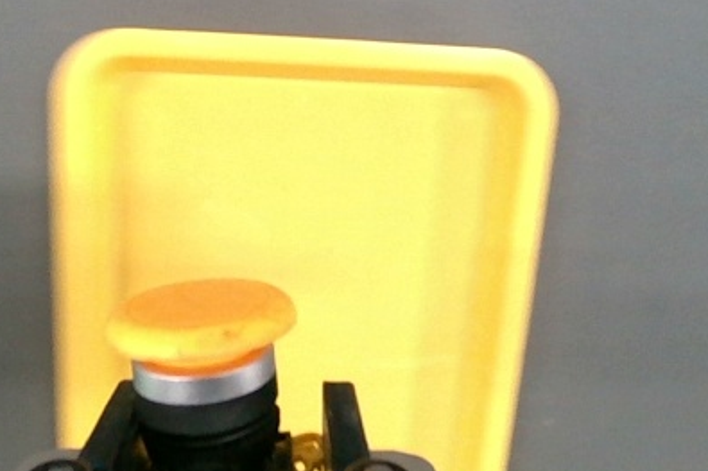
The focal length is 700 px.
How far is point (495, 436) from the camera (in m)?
0.422
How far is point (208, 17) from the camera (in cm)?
38.5
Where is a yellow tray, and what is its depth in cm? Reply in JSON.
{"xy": [366, 178], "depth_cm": 40.6}
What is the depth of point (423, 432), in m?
0.447
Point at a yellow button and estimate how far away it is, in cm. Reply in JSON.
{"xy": [208, 325], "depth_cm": 12.9}
